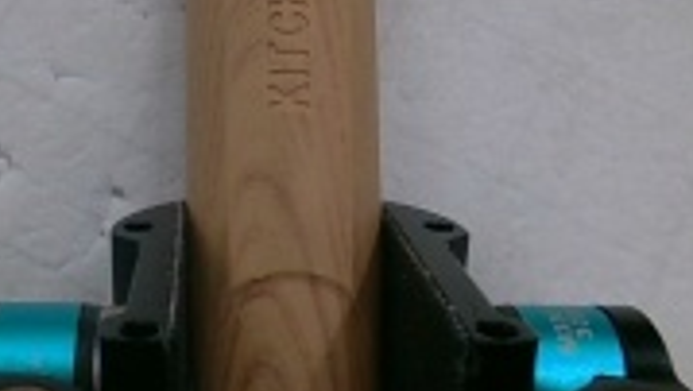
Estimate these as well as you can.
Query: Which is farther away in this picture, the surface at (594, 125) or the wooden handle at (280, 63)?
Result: the surface at (594, 125)
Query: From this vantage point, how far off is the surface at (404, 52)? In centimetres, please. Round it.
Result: 12 centimetres
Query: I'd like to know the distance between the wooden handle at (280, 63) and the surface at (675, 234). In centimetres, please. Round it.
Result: 6 centimetres
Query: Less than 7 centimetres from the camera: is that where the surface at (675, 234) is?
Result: no
